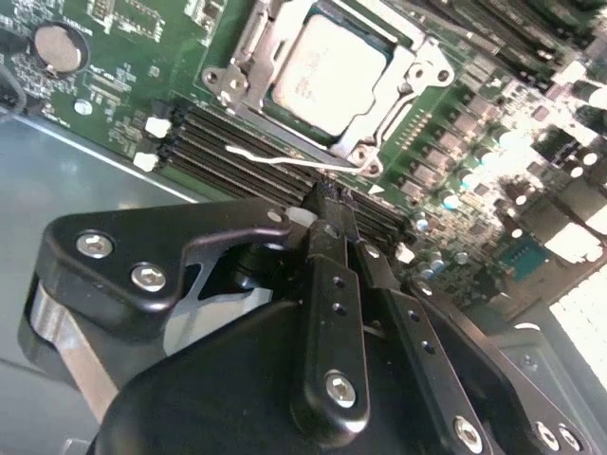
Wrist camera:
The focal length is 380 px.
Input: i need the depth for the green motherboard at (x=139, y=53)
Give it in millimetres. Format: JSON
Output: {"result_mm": 175}
